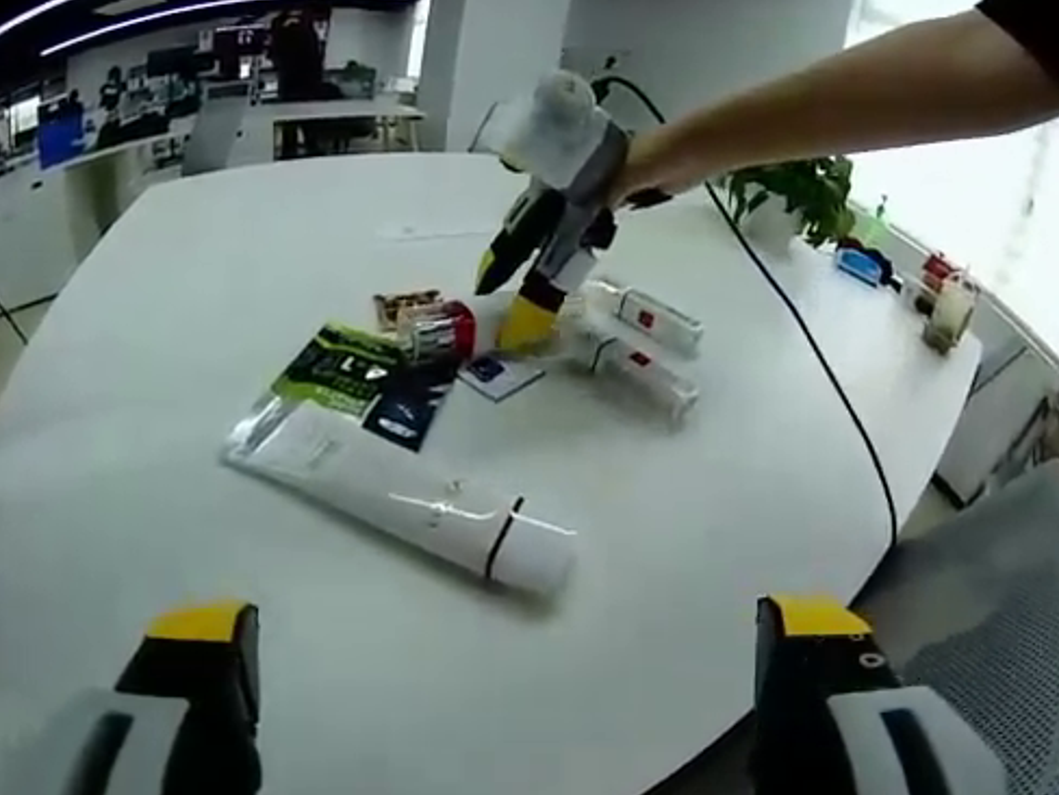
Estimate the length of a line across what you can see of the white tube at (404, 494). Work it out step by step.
Actual span ≈ 4.1 cm
Edges: (388, 531), (421, 459)
Span in pixels = √((421 - 388)² + (531 - 459)²) = 79 px
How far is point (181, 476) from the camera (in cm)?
22.7
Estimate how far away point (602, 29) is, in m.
2.667
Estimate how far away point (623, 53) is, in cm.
261.0
